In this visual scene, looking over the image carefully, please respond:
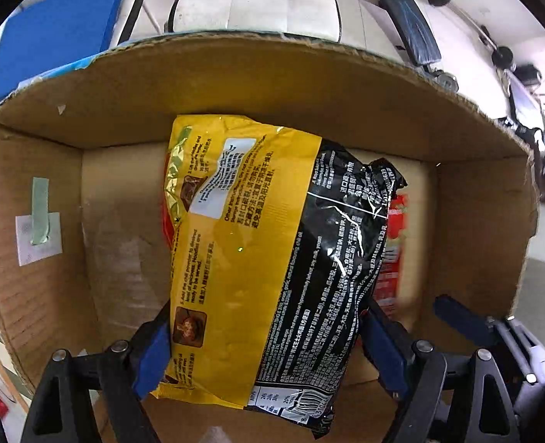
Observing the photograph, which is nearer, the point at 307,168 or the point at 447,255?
the point at 307,168

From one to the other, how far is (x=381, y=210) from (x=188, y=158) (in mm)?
103

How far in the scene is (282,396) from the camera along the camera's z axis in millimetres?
102

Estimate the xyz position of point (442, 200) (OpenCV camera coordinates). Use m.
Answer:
(0.178, -0.024, 0.200)

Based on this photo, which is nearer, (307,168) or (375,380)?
(307,168)

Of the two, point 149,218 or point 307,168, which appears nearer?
point 307,168

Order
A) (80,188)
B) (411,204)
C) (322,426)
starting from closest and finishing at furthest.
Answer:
(322,426) < (80,188) < (411,204)

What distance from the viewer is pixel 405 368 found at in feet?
0.230

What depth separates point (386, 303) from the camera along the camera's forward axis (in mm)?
207

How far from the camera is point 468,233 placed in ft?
0.574

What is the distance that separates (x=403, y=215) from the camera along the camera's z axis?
197 millimetres

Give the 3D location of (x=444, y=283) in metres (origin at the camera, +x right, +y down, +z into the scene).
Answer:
(0.186, 0.065, 0.200)

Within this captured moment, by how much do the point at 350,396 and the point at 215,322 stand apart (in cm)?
20.1

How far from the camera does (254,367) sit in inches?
3.96

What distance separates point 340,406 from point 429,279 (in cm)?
16.6

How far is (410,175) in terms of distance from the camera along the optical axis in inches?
7.64

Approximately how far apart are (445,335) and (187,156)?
0.297 meters

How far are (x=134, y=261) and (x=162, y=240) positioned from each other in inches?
1.25

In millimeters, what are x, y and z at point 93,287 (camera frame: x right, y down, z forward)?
(-160, 57, 161)

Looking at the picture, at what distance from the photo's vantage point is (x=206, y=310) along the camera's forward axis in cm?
10.0

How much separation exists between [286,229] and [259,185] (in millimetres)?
22

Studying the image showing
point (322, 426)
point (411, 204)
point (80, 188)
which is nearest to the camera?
point (322, 426)

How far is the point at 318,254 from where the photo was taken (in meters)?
0.098
